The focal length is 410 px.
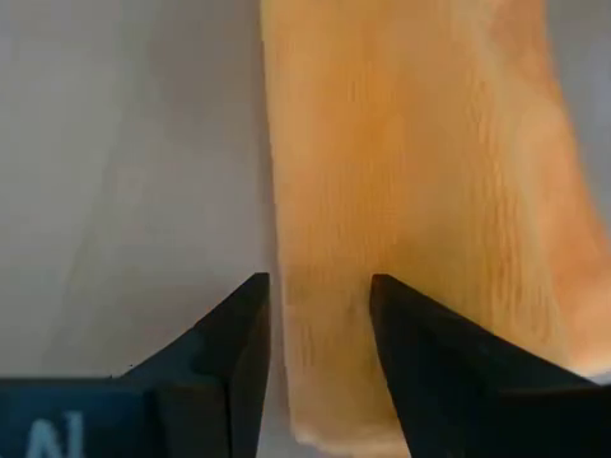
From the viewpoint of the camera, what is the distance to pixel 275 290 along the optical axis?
0.118m

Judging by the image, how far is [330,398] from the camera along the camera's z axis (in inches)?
4.30

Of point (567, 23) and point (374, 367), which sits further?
point (567, 23)

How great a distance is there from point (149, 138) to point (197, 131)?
0.014 metres

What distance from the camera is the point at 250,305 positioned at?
0.084 meters

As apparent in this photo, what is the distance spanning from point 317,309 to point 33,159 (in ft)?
0.282

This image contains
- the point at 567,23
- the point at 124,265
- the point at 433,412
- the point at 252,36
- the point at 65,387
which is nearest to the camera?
the point at 65,387

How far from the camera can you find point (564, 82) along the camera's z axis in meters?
0.171

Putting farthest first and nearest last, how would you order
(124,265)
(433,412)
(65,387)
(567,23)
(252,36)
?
1. (567,23)
2. (252,36)
3. (124,265)
4. (433,412)
5. (65,387)

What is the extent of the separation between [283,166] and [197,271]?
0.039m

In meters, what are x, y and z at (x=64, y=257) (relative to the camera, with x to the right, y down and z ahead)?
(-0.062, 0.007, 0.102)

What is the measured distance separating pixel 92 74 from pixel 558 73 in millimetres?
172

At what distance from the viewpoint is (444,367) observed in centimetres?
6.8

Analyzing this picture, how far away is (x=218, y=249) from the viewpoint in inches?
4.52

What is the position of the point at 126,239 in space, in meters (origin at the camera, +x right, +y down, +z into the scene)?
(-0.048, 0.003, 0.108)

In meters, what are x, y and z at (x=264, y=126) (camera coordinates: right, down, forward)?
(-0.013, -0.032, 0.127)

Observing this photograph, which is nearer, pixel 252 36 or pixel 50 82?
pixel 50 82

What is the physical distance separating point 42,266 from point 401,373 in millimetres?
89

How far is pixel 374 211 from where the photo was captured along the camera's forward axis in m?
0.120

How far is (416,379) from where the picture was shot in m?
0.078

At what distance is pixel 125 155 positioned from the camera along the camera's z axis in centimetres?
11.2

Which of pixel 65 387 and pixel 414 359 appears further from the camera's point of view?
pixel 414 359
